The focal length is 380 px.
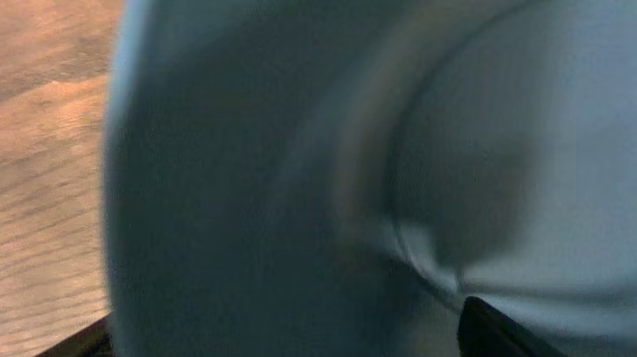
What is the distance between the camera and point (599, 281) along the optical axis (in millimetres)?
106

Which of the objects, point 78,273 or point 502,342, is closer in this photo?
point 502,342

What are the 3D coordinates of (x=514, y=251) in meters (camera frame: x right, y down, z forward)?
(0.055, 0.021, 0.107)

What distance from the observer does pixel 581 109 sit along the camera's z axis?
0.098 meters

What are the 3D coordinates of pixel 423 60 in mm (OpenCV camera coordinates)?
(27, -30, 98)

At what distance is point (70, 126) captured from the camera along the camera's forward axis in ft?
0.352

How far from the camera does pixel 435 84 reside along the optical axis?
0.101 metres

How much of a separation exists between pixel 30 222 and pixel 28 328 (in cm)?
4.1

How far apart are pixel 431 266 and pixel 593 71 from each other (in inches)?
2.55

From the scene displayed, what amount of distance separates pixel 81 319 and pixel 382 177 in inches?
4.33

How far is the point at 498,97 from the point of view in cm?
10.0

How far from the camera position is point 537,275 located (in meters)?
0.107

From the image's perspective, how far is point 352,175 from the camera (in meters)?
0.105

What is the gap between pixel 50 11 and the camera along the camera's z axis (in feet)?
0.328

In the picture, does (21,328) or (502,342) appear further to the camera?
(21,328)

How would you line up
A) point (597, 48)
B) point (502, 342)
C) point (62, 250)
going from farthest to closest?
point (62, 250) > point (597, 48) > point (502, 342)

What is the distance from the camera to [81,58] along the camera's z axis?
10.2cm

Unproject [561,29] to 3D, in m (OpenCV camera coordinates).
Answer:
(0.059, -0.036, 0.094)

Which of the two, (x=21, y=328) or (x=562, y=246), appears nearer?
(x=562, y=246)

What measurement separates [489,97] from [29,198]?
13.7 centimetres

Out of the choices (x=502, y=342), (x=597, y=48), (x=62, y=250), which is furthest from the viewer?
(x=62, y=250)

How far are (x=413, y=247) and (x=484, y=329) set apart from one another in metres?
0.033

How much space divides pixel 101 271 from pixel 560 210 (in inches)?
5.43
